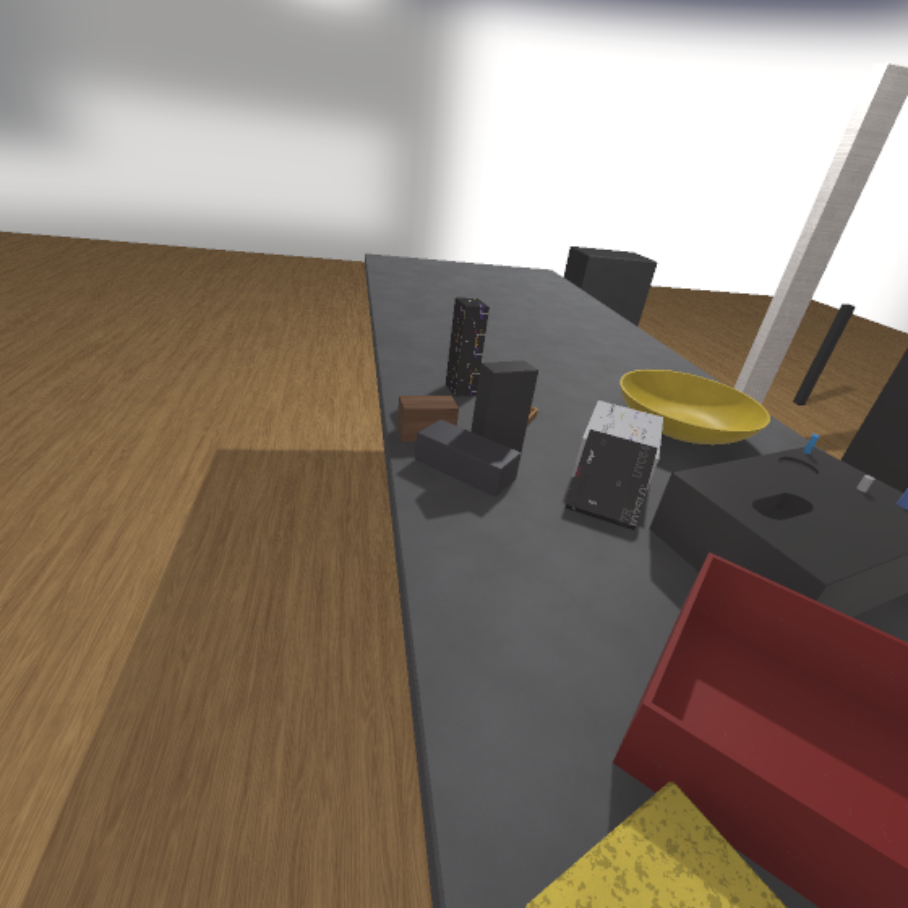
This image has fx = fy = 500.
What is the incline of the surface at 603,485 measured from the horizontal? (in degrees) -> 38
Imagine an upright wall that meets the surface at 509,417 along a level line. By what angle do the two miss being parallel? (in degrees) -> 0
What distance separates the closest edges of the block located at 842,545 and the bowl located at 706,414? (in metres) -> 0.06
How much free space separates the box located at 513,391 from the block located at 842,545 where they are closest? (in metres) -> 0.15
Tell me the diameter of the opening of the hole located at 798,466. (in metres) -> 0.03
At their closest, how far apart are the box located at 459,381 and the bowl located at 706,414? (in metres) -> 0.18
